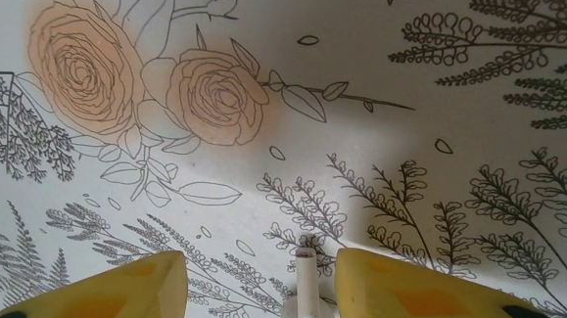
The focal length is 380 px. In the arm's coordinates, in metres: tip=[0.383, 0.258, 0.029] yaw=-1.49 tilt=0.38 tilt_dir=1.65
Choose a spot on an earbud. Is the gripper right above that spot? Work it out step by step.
Earbud: at (307, 317)
Where the gripper would land: (280, 226)
Gap right in the picture ≈ 0.012 m
Gap up in the picture ≈ -0.018 m
Picture right, in the arm's axes = (cos(yaw), sin(yaw)) = (cos(-1.49), sin(-1.49)) = (0.081, -0.997)
Picture up, in the arm's axes = (-sin(yaw), cos(yaw)) = (0.997, 0.081)
Move = gap right · picture right + gap up · picture up = 0.012 · (0.081, -0.997) + (-0.018) · (0.997, 0.081) = (-0.017, -0.013) m
Goal = tip + move = (0.383, 0.258) + (-0.017, -0.013) = (0.366, 0.245) m
Length of the move = √((-0.017)² + (-0.013)²) = 0.021 m
Lined up (within 0.02 m)? 0.021 ≥ 0.02, so no
